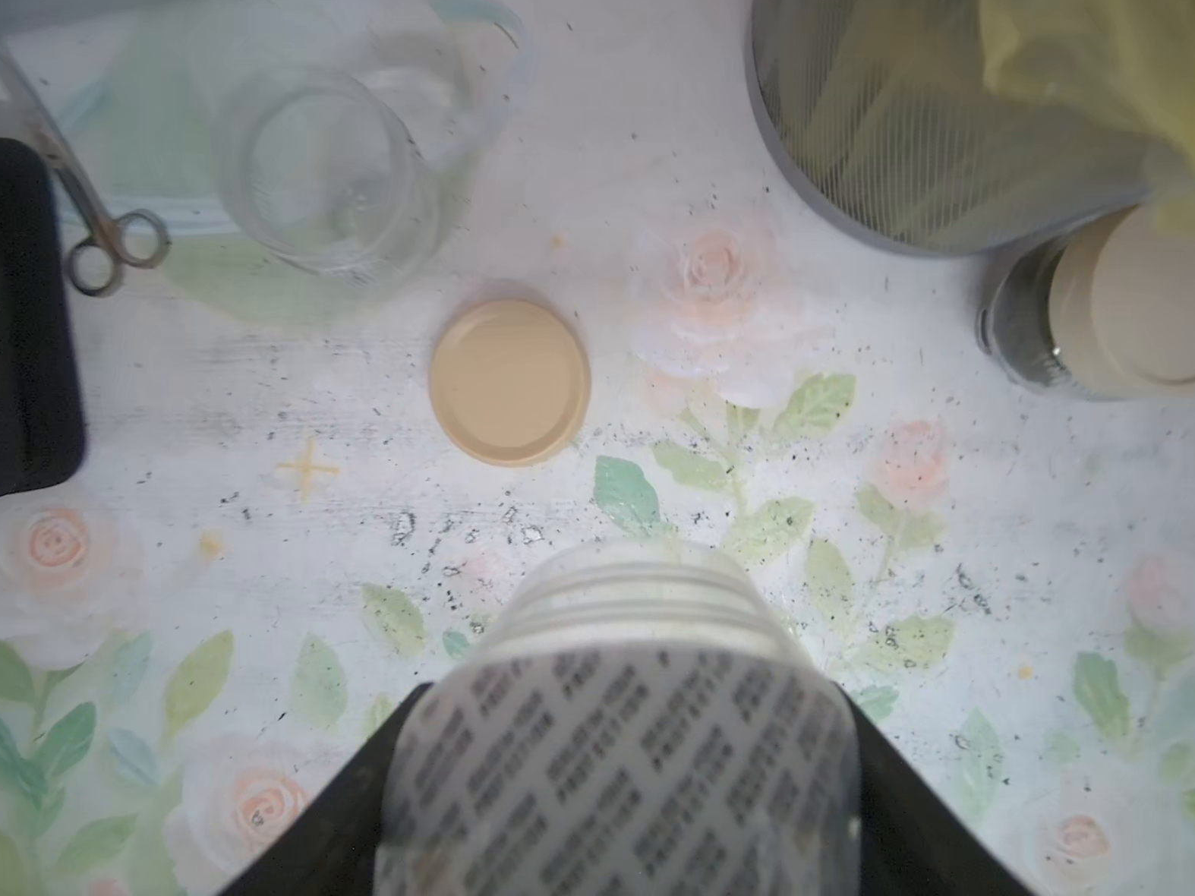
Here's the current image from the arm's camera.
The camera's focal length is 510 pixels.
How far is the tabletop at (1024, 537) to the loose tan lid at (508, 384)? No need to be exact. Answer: ~30cm.
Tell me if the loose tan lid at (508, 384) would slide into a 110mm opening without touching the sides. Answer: Yep.
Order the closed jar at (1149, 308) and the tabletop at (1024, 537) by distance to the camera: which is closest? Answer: The closed jar.
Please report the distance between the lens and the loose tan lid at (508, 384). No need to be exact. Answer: ~26cm.
